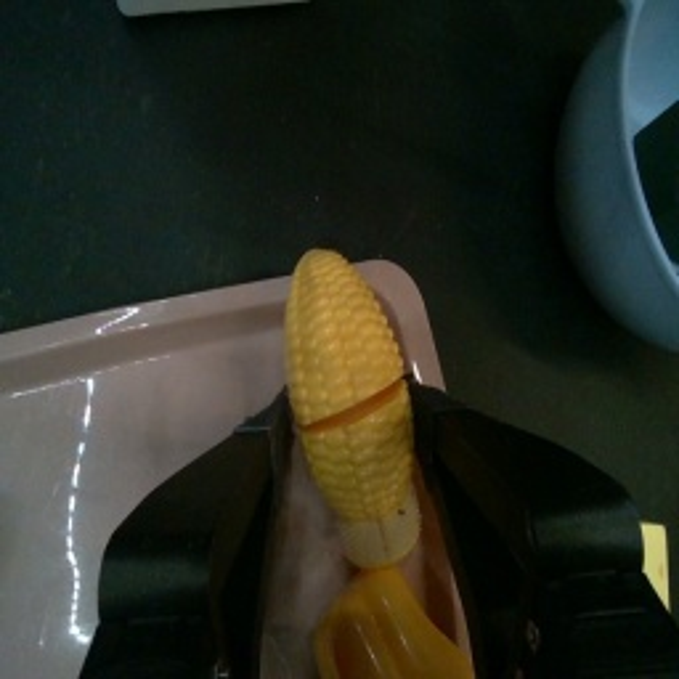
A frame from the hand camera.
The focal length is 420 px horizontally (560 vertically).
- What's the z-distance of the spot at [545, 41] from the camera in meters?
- Approx. 0.223 m.
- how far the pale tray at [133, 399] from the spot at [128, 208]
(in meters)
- Approx. 0.059 m.
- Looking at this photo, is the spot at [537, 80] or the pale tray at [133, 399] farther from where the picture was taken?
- The spot at [537, 80].
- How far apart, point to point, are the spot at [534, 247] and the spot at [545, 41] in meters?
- Approx. 0.089 m.
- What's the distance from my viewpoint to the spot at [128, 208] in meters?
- Approx. 0.166 m.
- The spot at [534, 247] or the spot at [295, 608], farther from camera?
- The spot at [534, 247].
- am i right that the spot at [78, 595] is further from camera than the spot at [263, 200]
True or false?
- False.
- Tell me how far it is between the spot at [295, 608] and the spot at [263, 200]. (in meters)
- Approx. 0.124 m.
